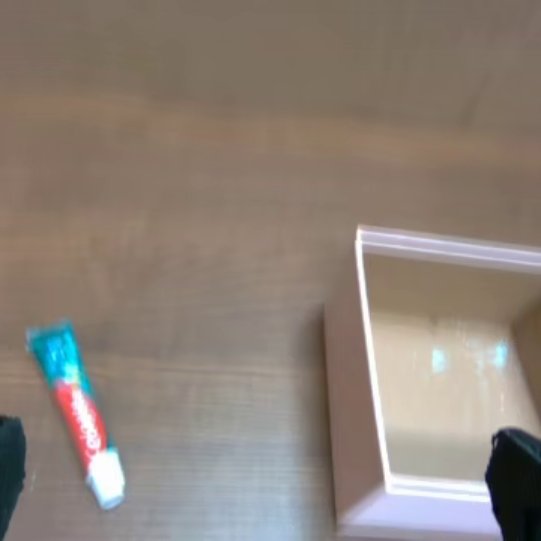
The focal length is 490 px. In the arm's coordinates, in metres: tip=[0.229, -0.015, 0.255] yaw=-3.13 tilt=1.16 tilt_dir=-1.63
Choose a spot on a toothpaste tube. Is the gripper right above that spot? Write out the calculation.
Toothpaste tube: at (53, 346)
Going straight down, the gripper lands: below the image
Offset right in the image ~ -0.116 m
Offset up in the image ~ 0.160 m
Image right, in the arm's axes = (cos(yaw), sin(yaw)) = (cos(-3.13), sin(-3.13)) = (-1.000, -0.012)
Image up, in the arm's axes = (-sin(yaw), cos(yaw)) = (0.012, -1.000)
Move = offset right * image right + offset up * image up = -0.116 * (-1.000, -0.012) + 0.160 * (0.012, -1.000) = (0.118, -0.159) m
Target = tip + move = (0.229, -0.015) + (0.118, -0.159) = (0.347, -0.174) m
Distance to move = sqrt(0.118**2 + (-0.159)**2) = 0.198 m
Lined up (within 0.02 m)? 0.198 >= 0.02, so no
